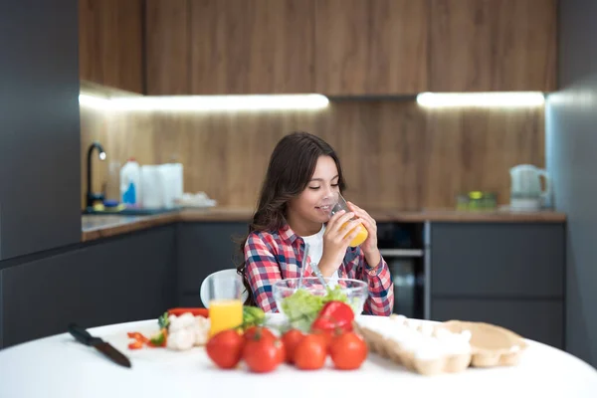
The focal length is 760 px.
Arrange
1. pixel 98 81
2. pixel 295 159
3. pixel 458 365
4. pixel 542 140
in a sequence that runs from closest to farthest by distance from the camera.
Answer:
pixel 458 365, pixel 295 159, pixel 98 81, pixel 542 140

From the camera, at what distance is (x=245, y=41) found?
4.07 meters

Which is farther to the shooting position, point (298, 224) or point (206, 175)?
point (206, 175)

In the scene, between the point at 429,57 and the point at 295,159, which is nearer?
the point at 295,159

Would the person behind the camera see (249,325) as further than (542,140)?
No

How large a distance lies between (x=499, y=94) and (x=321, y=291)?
10.0ft

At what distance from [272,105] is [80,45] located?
1.37 m

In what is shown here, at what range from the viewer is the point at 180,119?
445 cm

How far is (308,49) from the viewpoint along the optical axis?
4.03 metres

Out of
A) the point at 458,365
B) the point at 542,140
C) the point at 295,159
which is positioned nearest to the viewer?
the point at 458,365

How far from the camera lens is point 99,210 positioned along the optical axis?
3777 mm

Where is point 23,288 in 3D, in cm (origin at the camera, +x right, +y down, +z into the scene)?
(-84, 27, 232)

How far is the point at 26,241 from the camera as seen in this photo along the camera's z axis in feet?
7.77

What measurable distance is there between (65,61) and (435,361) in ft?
6.24

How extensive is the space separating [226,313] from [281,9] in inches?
117

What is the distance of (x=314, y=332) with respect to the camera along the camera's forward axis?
122cm

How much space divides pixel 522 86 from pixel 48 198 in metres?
2.54

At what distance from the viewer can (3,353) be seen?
4.44 ft

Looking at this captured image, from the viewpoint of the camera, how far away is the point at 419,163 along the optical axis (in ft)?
14.1

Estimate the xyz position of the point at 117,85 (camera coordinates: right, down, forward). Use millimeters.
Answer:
(-889, -561, 3729)

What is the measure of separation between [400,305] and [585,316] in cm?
88

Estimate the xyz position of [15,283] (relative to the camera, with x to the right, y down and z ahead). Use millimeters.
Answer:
(-850, 252, 2275)

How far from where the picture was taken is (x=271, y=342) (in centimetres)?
116
